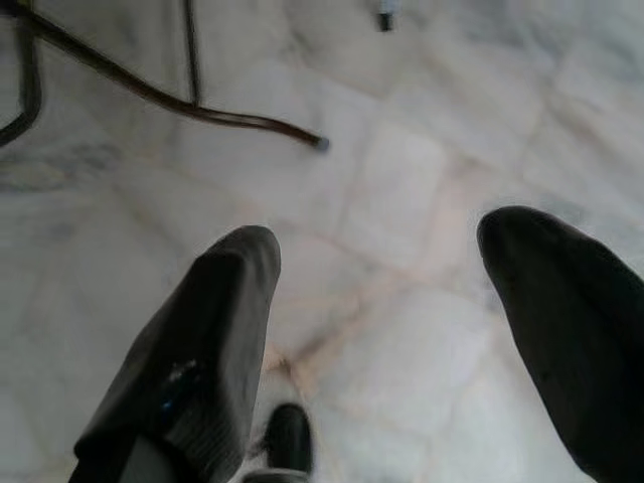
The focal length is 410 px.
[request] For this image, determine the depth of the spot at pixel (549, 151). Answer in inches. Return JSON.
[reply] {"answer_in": 30.9}
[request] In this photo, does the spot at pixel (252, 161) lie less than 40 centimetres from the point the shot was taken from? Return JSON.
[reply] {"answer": false}
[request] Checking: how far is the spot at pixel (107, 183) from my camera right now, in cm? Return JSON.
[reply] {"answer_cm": 79.7}
